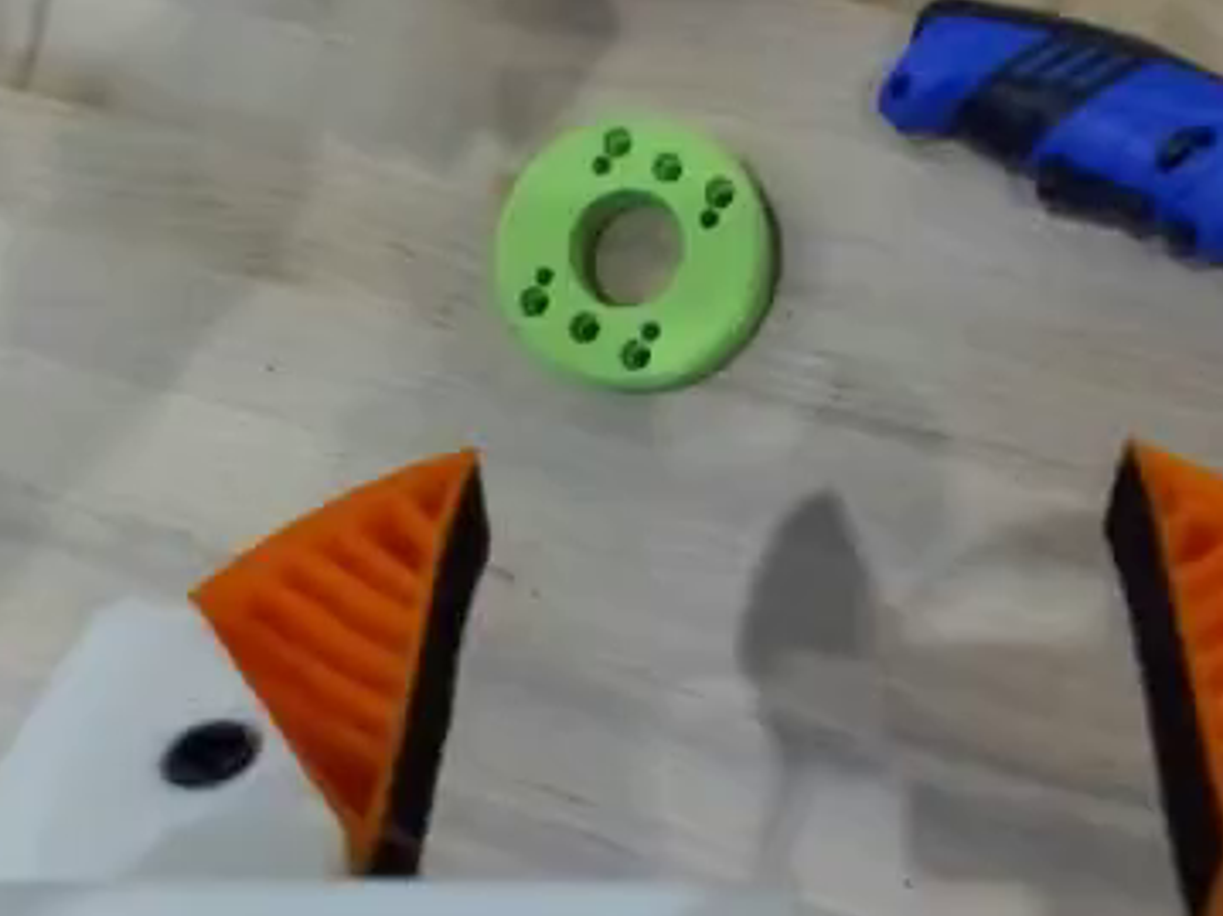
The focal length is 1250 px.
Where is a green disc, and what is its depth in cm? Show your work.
Location: (618, 165)
Endpoints: (497, 243), (776, 265)
Apparent size = sqrt((776 - 497)^2 + (265 - 243)^2) = 280 px
Real size ≈ 9.1 cm
Depth = focal length * real size / apparent size = 1250 * 9.1 / 280 = 40.6 cm
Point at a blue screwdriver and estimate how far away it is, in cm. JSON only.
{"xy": [1187, 154], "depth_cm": 35.1}
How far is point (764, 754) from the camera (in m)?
0.39
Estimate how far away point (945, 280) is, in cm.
39.8
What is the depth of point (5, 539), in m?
0.45
